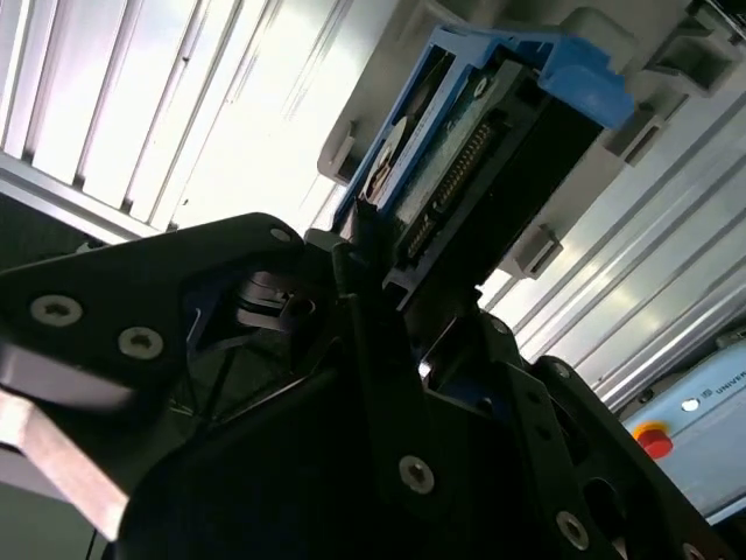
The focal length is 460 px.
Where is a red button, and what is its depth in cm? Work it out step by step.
Position in the image: (656, 443)
Edges: (643, 430), (667, 454)
Size in the image = sqrt((667 - 643)**2 + (454 - 430)**2) = 34 px
Real size ~ 3.1 cm
Distance = focal length * real size / size in the image = 460 * 3.1 / 34 = 41.9 cm
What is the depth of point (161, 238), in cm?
9.1
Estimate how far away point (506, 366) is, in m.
0.101
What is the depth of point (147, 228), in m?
0.396
